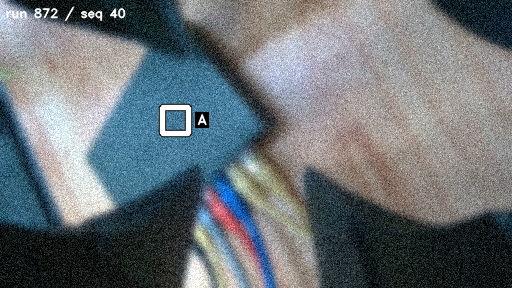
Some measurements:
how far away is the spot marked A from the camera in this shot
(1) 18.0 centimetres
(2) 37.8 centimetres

1

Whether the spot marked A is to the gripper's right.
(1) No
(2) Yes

1

